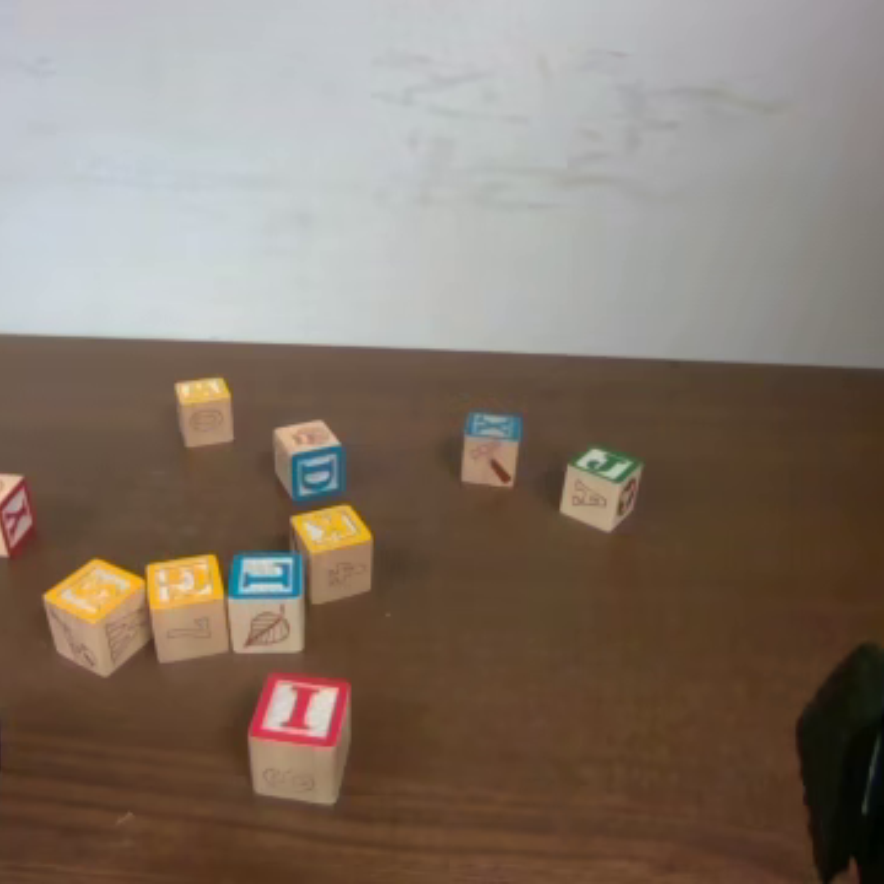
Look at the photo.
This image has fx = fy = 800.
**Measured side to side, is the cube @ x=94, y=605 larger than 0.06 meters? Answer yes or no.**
no

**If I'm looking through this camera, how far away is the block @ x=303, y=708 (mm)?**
277 millimeters

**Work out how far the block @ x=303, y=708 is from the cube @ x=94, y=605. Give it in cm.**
10.1 centimeters

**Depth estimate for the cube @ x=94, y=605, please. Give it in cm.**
32.0 centimeters

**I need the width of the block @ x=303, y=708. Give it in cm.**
3.2 centimeters

